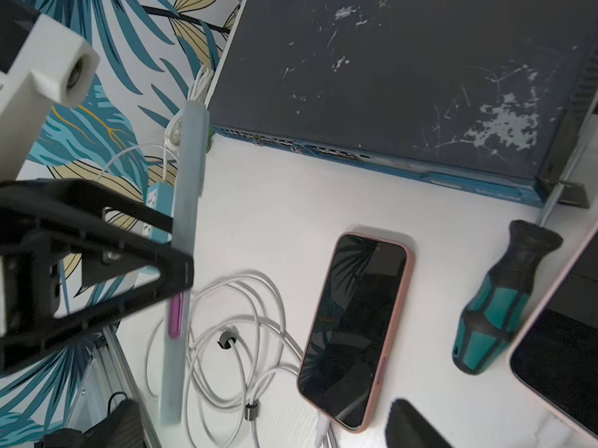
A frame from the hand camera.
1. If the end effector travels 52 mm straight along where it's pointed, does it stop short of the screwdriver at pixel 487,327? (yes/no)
Yes.
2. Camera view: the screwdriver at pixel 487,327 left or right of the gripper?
Right.
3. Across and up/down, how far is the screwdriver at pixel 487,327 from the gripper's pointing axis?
Right by 139 mm, then down by 59 mm.
